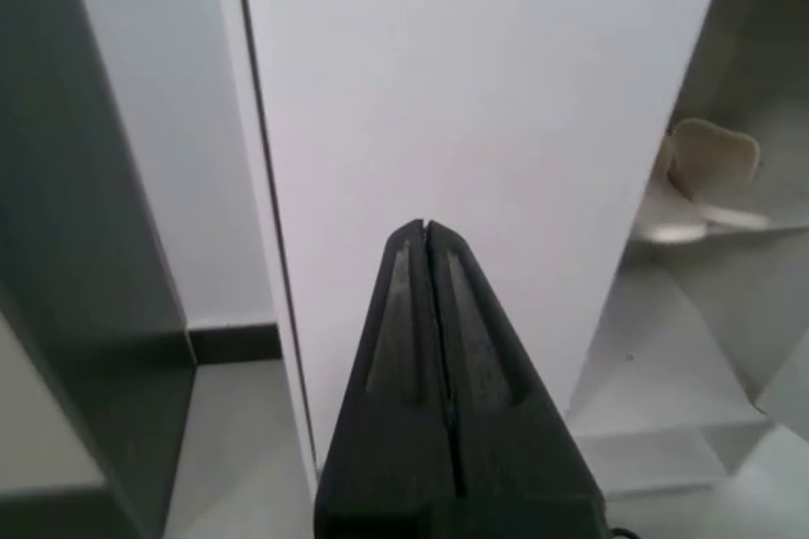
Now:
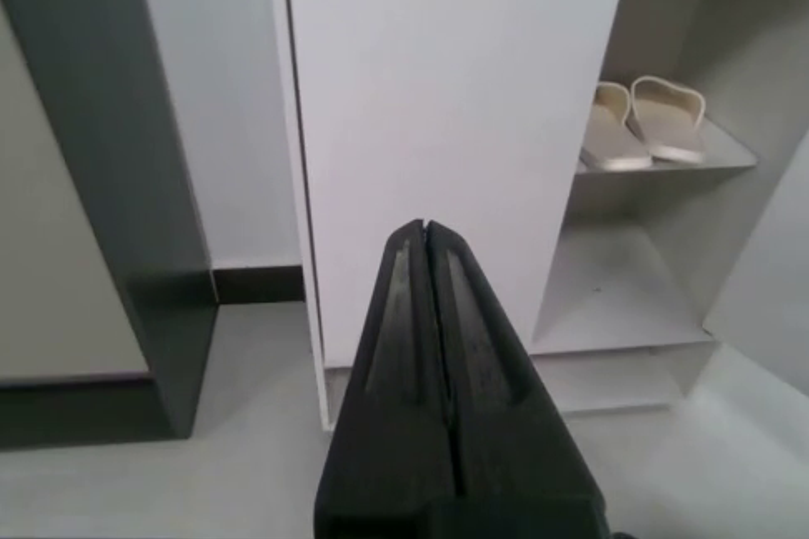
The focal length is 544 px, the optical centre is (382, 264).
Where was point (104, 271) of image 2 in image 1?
[42, 379]
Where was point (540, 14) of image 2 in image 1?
[588, 70]
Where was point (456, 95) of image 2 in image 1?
[478, 170]
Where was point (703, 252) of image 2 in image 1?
[753, 317]
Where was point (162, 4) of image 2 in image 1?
[116, 40]
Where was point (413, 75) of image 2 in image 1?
[423, 148]
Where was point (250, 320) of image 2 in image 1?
[233, 384]
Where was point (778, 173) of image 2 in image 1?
out of view
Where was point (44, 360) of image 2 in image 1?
out of view
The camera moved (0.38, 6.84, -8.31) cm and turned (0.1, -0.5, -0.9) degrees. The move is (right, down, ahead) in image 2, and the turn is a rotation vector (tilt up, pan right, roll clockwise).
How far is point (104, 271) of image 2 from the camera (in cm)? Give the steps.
Same point in image 1: (42, 379)
Lens distortion: small
With the camera's turn undone = (42, 379) rotated by (-0.1, 0.5, 0.9) degrees = (47, 374)
Shift in y = 374 - 271 = 103 px
Pixels from centre = 374 - 264 = 110 px
Depth = (focal length * move down - pixels from centre * move ahead) / shift = (544 * 6.84 - 110 * (-8.31)) / 103 = (3720.96 - (-914.1)) / 103 = 4635.06 / 103 = 45.0 cm
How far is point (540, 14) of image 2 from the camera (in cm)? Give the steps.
Same point in image 1: (588, 70)
Lens distortion: small
With the camera's turn undone = (588, 70) rotated by (-0.1, 0.5, 0.9) degrees = (596, 74)
Shift in y = 74 - 14 = 60 px
Pixels from centre = 74 - 264 = -190 px
Depth = (focal length * move down - pixels from centre * move ahead) / shift = (544 * 6.84 - (-190) * (-8.31)) / 60 = (3720.96 - 1578.9) / 60 = 2142.06 / 60 = 35.7 cm
